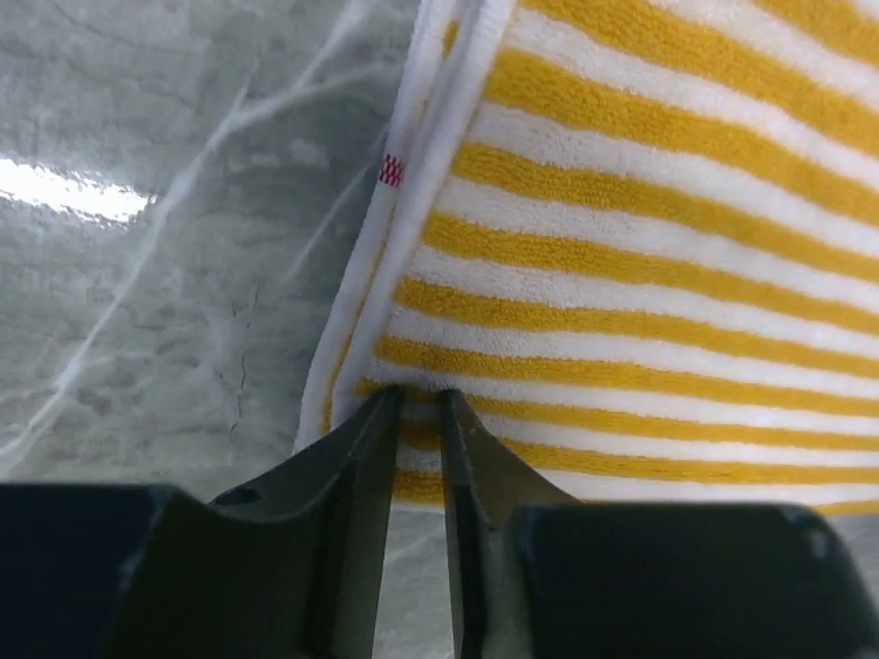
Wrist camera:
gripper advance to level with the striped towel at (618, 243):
27 millimetres
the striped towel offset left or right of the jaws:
53 millimetres right
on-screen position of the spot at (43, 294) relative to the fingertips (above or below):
above
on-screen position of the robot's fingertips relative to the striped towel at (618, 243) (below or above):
below
